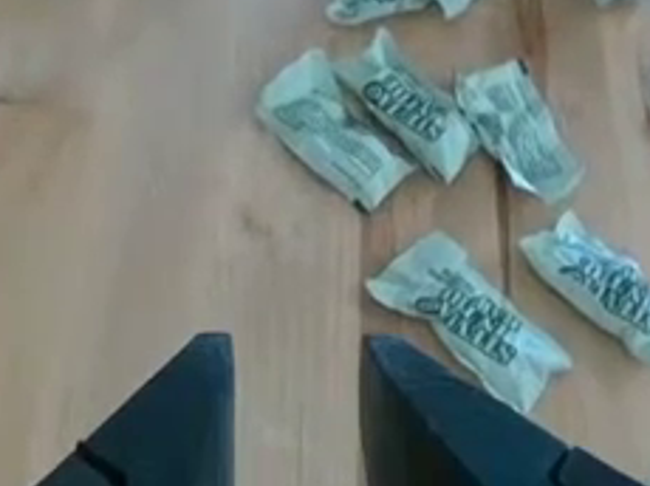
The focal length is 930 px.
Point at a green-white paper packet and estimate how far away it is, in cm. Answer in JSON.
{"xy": [433, 286], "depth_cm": 27.1}
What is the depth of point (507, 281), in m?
0.278
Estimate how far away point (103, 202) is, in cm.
28.3
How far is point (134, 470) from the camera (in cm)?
7.2
